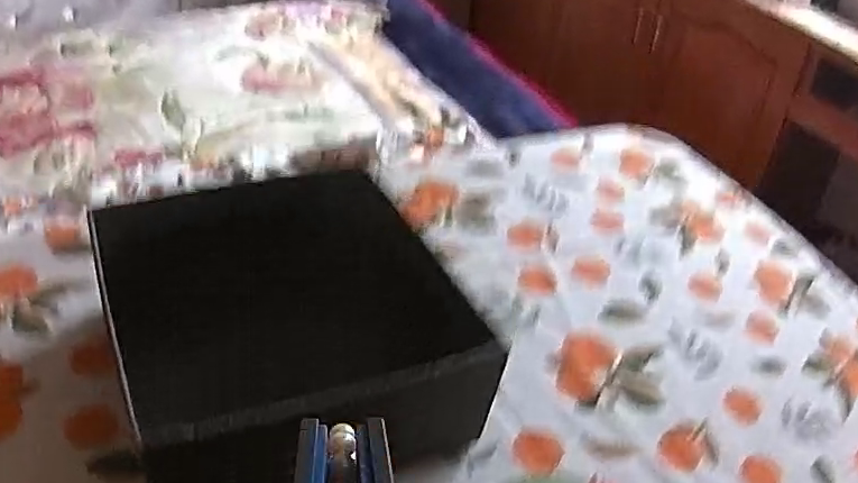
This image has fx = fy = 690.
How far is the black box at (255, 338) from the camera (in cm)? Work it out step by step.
True size: about 14.2 cm
Opposite edges: (120, 373), (457, 288)
Size in pixels = sqrt((457 - 120)^2 + (373 - 288)^2) = 348 px
Depth = focal length * true size / size in pixels = 690 * 14.2 / 348 = 28.2 cm
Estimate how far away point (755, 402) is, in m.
0.29
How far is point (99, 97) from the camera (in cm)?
106.0
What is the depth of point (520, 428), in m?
0.27
